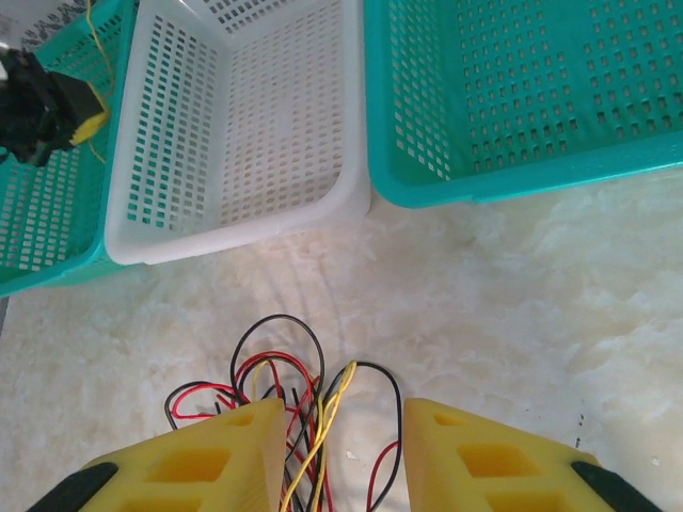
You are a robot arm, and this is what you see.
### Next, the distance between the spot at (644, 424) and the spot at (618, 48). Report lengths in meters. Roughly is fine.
~0.26 m.

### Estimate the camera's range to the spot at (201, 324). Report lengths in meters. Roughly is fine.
~0.45 m.

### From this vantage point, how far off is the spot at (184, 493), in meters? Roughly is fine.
~0.06 m.

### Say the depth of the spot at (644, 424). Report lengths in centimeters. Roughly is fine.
~25 cm.

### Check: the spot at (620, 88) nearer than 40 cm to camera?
Yes.

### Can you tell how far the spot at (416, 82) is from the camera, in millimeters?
~318 mm.

